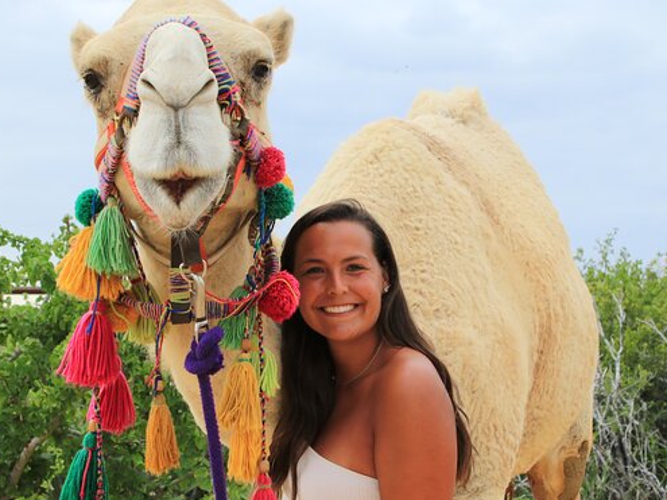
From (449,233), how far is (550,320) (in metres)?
0.93

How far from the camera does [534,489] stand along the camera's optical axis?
5149 millimetres

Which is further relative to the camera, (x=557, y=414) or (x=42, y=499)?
(x=42, y=499)

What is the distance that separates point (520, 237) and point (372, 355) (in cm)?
182

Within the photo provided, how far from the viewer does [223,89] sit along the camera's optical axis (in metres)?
2.34

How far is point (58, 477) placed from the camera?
5.37m

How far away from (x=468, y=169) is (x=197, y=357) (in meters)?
2.07

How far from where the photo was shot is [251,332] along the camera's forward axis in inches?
100

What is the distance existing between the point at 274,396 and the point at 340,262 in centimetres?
52

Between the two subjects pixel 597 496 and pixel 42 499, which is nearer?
pixel 42 499

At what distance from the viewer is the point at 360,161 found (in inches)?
143

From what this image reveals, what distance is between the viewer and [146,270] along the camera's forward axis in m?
2.57

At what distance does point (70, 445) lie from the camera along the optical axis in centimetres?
509

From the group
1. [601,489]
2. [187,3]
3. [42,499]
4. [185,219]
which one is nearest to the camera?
[185,219]

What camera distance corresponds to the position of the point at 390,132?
3.79 meters

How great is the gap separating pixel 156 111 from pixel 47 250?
3317 mm

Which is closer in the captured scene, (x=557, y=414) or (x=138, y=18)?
(x=138, y=18)

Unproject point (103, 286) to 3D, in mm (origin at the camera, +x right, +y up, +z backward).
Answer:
(-601, -95, -2501)

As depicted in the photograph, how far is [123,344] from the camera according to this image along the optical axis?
5.00 meters

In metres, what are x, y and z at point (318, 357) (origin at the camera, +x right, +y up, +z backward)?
(-0.04, -0.30, -2.64)

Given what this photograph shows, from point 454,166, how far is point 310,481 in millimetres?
1908

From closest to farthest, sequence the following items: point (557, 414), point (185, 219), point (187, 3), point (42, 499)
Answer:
point (185, 219) < point (187, 3) < point (557, 414) < point (42, 499)

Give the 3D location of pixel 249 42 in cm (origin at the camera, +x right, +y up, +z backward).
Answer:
(-21, 53, -247)
